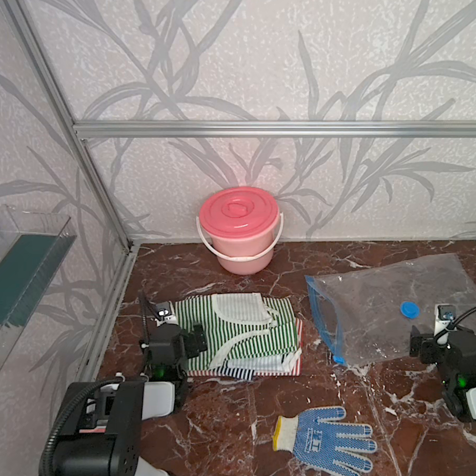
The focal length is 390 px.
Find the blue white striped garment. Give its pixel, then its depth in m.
(242, 369), 0.920 m
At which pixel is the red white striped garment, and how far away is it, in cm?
(300, 327), 102.0 cm
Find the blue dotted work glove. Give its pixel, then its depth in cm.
(314, 436), 84.8 cm
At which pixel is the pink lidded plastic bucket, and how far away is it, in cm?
(241, 226), 101.0 cm
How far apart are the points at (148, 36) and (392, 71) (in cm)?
53.8
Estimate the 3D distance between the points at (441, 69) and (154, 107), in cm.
67.7
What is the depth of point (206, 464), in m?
0.82
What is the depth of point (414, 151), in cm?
103.9
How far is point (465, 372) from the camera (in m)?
0.74
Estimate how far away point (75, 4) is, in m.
0.77
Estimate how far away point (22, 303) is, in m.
0.64
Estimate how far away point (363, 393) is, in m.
0.92
